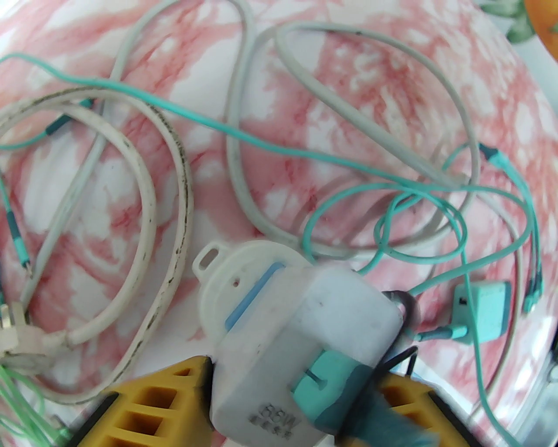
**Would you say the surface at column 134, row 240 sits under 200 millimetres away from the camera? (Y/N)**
Y

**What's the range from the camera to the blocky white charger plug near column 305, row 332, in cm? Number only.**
6.5

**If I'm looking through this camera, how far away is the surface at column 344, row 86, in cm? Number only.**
16.2

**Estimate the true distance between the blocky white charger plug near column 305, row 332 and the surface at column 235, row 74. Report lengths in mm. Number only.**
139

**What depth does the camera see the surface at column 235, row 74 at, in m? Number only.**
0.148

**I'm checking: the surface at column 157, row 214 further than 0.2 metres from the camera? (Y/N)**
N

